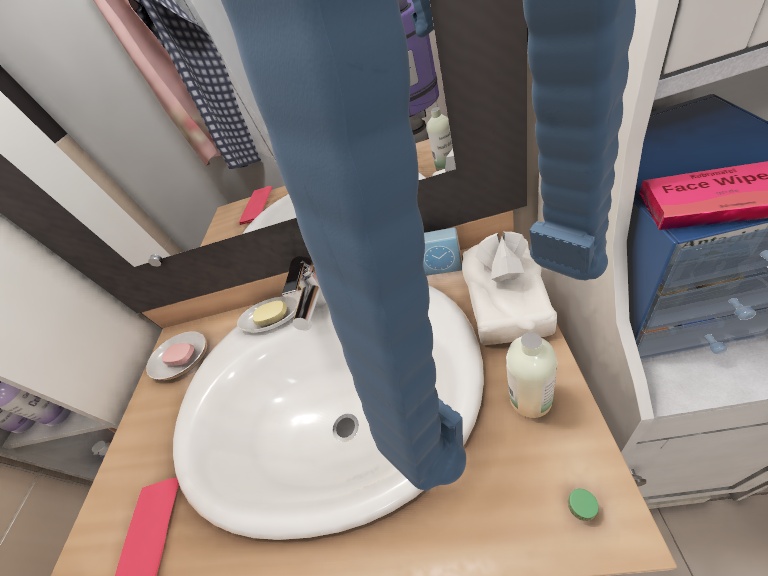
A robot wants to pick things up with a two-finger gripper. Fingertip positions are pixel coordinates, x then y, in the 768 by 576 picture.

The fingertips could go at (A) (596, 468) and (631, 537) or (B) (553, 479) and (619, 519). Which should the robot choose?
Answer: B

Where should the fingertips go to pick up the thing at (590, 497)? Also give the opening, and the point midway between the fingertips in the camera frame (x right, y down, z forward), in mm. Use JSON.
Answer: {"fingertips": [[560, 489], [605, 524]], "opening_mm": 49, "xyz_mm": [221, 244, 390]}

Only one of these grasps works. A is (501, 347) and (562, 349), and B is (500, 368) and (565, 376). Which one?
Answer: A

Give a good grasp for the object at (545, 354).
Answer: [[494, 362], [572, 355]]

